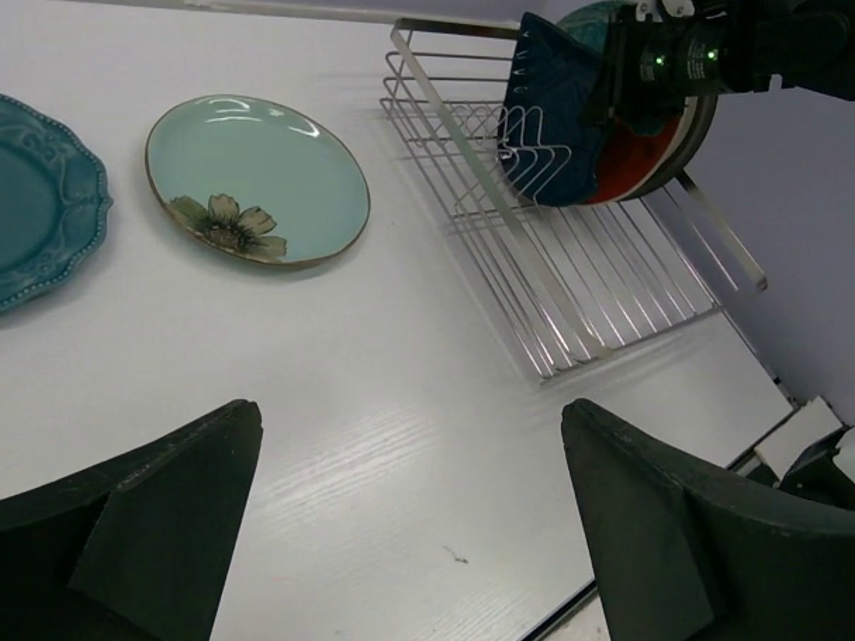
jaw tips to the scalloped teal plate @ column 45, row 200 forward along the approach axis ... 26.2 centimetres
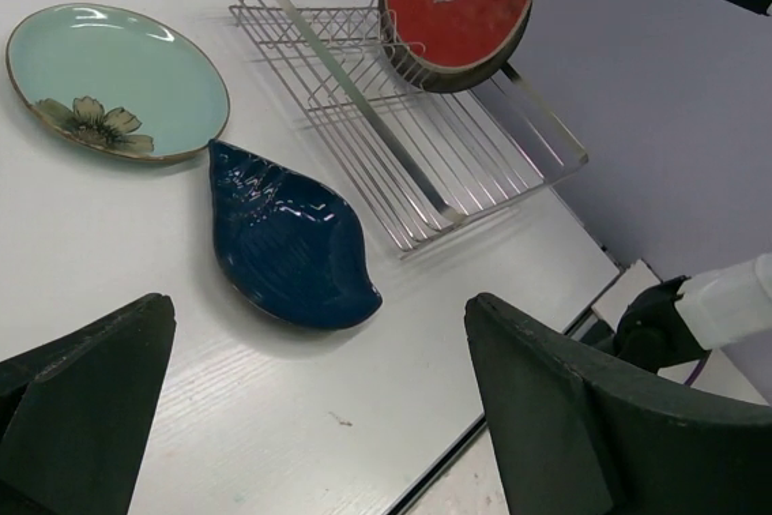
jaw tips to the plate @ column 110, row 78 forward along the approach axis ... 35.7 centimetres
